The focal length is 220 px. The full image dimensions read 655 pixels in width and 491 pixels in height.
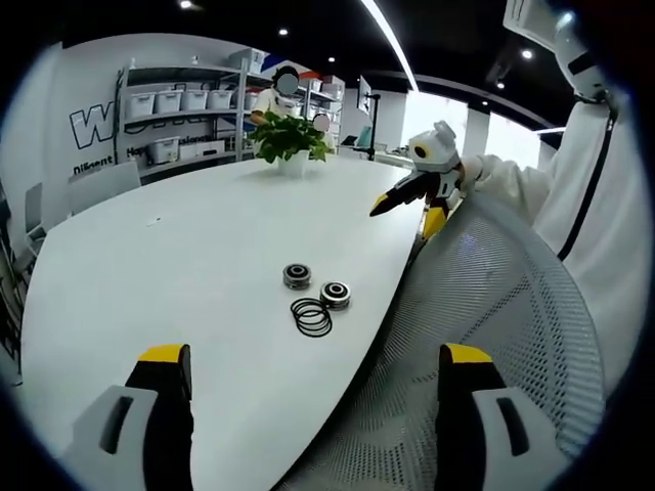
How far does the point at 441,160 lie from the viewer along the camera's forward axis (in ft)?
0.907

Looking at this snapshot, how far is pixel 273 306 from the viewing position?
279 millimetres

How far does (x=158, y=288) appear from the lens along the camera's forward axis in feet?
0.886

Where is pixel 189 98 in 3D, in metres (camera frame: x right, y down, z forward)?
(-1.326, -1.496, 1.435)

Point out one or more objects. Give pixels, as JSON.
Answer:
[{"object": "mesh office chair", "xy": [503, 308]}]

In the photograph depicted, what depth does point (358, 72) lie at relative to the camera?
3914 mm

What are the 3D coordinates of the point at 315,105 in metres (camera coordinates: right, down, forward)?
(-0.168, -2.764, 3.490)

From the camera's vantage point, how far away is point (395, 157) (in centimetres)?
290.9

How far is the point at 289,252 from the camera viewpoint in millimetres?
399

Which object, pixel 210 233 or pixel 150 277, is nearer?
pixel 150 277

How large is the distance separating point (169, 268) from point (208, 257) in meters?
0.080

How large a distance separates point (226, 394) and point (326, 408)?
0.323 ft

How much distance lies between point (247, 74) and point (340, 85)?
2.254m

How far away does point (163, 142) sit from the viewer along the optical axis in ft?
5.048

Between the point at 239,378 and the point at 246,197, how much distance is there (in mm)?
586

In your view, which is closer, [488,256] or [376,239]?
[488,256]

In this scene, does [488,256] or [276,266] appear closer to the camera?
[488,256]

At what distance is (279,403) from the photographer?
0.543 feet
